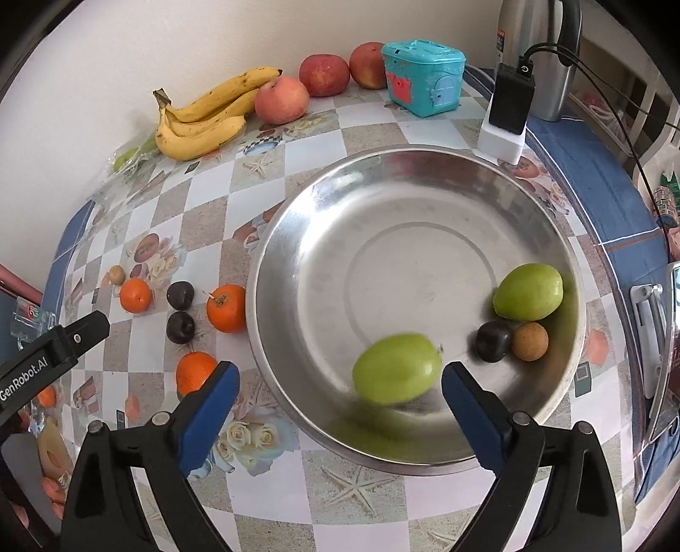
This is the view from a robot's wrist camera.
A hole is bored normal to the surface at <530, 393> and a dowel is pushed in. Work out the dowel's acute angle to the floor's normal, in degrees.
61°
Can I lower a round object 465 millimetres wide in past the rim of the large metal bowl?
Nope
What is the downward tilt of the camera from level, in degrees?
63°
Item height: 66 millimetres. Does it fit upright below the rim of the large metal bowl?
Nope
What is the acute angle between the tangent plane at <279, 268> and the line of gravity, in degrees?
33°
